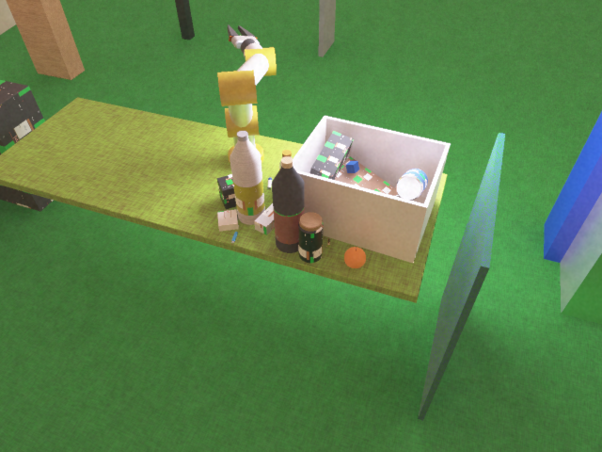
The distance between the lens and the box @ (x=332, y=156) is 1.4 meters.
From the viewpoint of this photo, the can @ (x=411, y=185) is 1.3 meters away.
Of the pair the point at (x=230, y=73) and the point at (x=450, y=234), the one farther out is the point at (x=450, y=234).
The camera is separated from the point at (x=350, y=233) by 1.4 meters.
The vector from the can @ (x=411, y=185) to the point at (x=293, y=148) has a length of 0.6 meters.
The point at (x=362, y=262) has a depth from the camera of 1.3 meters.
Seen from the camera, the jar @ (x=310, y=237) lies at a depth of 1.3 meters.
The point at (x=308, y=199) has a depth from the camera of 1.4 meters.
